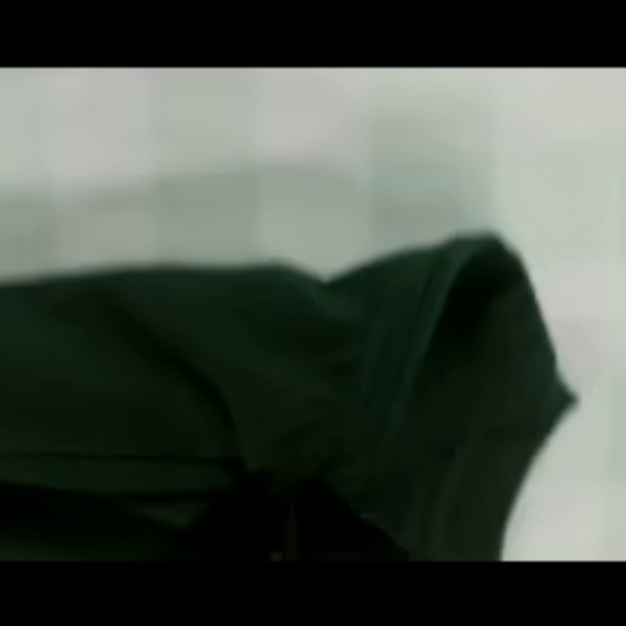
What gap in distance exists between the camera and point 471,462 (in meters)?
0.237

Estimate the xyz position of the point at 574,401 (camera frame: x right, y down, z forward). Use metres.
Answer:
(0.088, 0.030, 0.232)

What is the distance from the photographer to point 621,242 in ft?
0.735

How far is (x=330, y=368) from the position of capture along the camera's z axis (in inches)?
9.07

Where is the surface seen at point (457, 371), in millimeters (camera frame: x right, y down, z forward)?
(49, 20, 231)

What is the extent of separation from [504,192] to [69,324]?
0.153 m

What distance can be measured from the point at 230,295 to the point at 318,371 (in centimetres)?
4.0

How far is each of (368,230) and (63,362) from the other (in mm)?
115

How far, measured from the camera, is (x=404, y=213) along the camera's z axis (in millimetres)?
233

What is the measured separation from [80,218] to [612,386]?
0.196 m

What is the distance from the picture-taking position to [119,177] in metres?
0.244

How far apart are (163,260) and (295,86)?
76 millimetres

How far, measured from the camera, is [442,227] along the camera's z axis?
0.760 feet

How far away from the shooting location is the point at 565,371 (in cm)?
23.1

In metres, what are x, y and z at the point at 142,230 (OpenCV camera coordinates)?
(-0.062, -0.030, 0.245)

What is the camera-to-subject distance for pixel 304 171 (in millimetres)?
235

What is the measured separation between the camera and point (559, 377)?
0.231 metres

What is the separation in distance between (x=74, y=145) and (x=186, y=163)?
4.3cm
